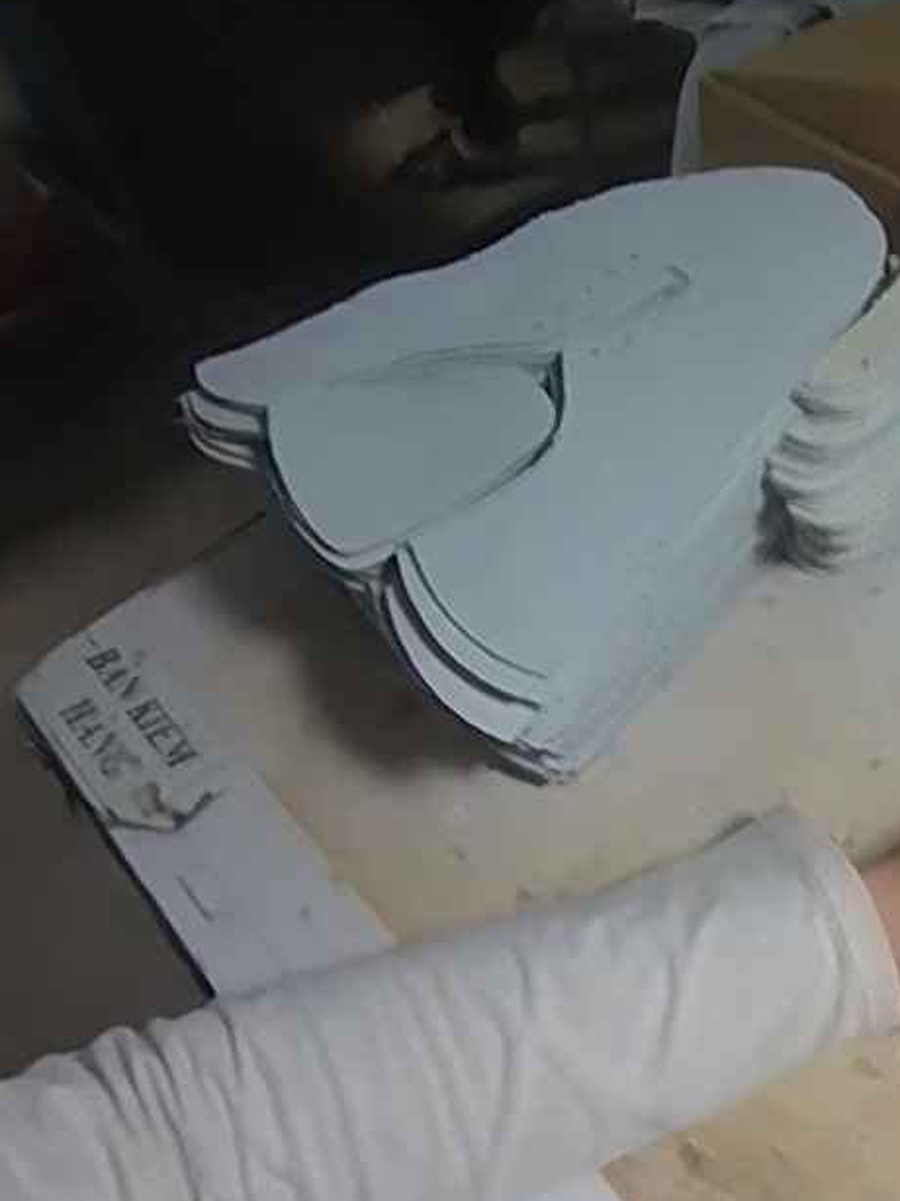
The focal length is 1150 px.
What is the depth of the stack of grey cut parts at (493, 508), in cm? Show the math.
Edge pixels: (381, 628), (848, 188)
Actual span ≈ 27.2 cm
Span in the image = √((848 − 381)² + (628 − 188)²) = 642 px
Depth = focal length × actual span / span in the image = 1150 × 27.2 / 642 = 48.7 cm
